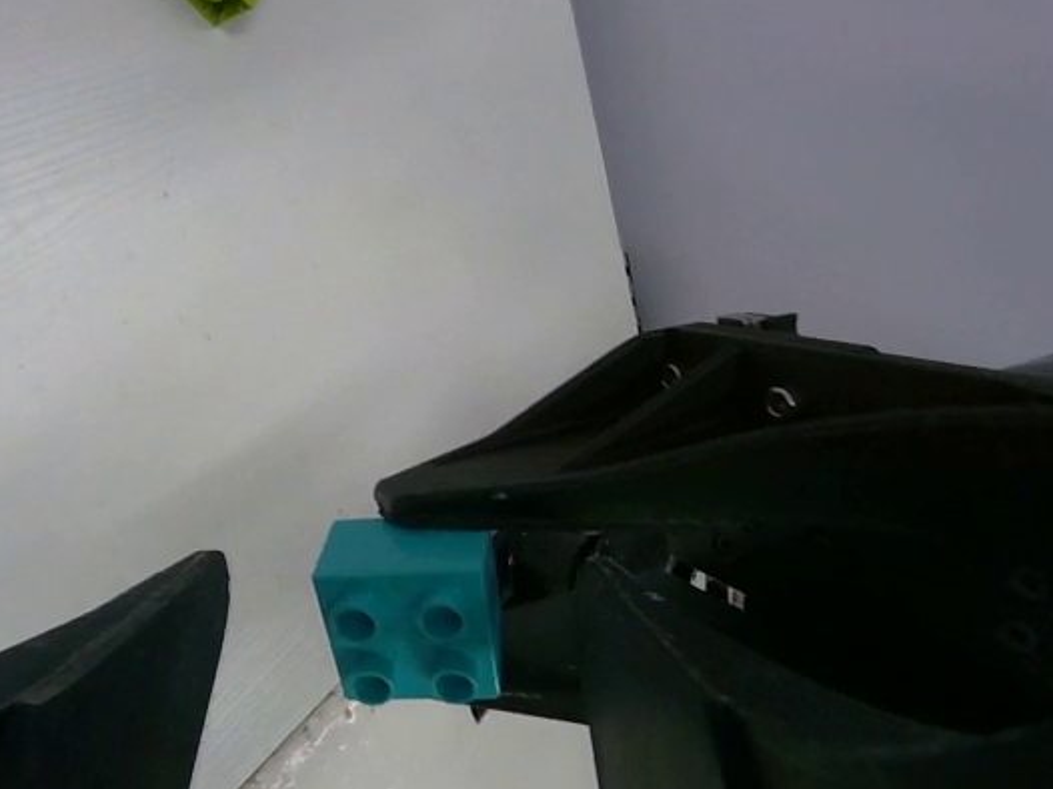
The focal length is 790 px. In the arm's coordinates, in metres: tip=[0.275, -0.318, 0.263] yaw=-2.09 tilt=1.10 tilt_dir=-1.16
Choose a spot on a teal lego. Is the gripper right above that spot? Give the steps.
Teal lego: pixel (407, 597)
Spot straight below the gripper: (395, 569)
Error right in the image ≈ -0.006 m
Error up in the image ≈ -0.002 m
Image right, in the arm's axes = (cos(yaw), sin(yaw)) = (cos(-2.09), sin(-2.09)) = (-0.496, -0.868)
Image up, in the arm's axes = (-sin(yaw), cos(yaw)) = (0.868, -0.496)
Move = error right × image right + error up × image up = -0.006 × (-0.496, -0.868) + (-0.002) × (0.868, -0.496) = (0.001, 0.006) m
Goal = tip + move = (0.275, -0.318) + (0.001, 0.006) = (0.276, -0.312) m
Distance to move = √(0.001² + 0.006²) = 0.006 m
Lined up (within 0.02 m)? 0.006 < 0.02, so yes
